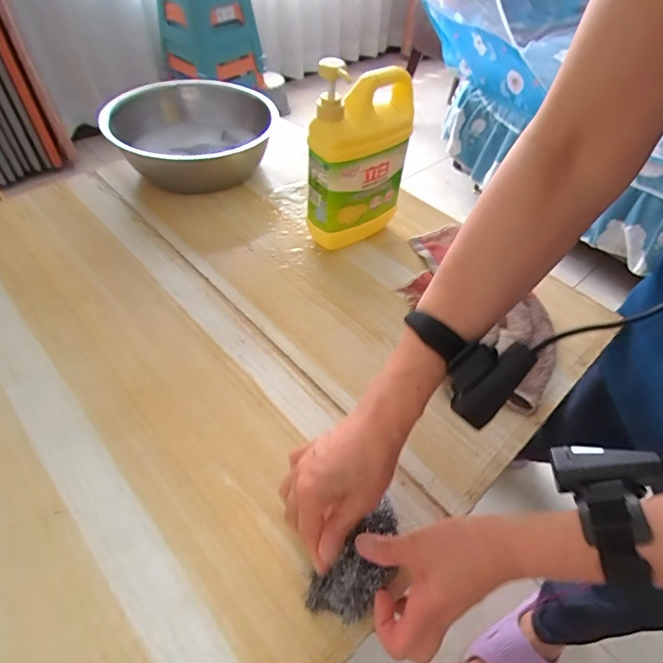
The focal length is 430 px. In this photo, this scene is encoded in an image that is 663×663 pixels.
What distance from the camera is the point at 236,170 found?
28.33 inches

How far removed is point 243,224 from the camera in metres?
0.69

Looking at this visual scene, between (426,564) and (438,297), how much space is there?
0.658 ft

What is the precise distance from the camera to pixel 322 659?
0.34 m

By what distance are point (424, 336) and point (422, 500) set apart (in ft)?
0.61

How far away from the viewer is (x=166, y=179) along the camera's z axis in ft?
2.27

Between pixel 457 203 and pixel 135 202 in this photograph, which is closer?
pixel 135 202

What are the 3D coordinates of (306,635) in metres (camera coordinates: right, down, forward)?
(-0.020, 0.244, 0.344)

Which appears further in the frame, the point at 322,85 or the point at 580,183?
the point at 322,85

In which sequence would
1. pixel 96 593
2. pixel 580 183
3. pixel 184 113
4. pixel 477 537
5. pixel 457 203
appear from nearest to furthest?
pixel 580 183 → pixel 477 537 → pixel 96 593 → pixel 184 113 → pixel 457 203

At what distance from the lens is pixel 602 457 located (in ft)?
1.03

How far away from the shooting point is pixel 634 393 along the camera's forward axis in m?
0.54

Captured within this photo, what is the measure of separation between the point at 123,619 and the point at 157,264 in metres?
0.42

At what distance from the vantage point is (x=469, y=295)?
0.31 meters

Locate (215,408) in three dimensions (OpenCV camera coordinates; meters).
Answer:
(-0.126, 0.083, 0.465)

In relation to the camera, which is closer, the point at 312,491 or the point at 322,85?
the point at 312,491

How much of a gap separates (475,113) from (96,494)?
152.2 cm

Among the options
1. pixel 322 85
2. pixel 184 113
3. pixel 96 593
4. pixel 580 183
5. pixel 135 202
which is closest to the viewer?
pixel 580 183

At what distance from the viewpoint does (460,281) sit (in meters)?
0.31

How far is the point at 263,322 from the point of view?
1.806 feet

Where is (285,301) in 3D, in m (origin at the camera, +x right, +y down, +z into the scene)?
(-0.062, -0.041, 0.576)

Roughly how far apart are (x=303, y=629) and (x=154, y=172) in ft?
2.14

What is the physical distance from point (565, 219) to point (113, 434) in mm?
452
